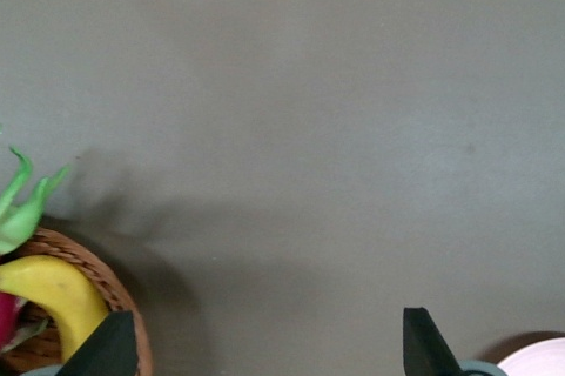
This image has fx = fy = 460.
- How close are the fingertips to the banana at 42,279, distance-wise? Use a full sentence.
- Distance from the claw tips to the banana at 42,279 is estimated at 265 mm.
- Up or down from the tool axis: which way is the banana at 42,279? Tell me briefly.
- Go down.
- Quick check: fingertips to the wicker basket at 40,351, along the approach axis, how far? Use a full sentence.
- The gripper's remaining advance to be level with the wicker basket at 40,351 is 244 mm.
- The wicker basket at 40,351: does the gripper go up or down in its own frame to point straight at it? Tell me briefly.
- It's down in the gripper's frame.
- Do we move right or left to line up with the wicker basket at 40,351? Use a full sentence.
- To line up with the wicker basket at 40,351, the gripper must shift left.
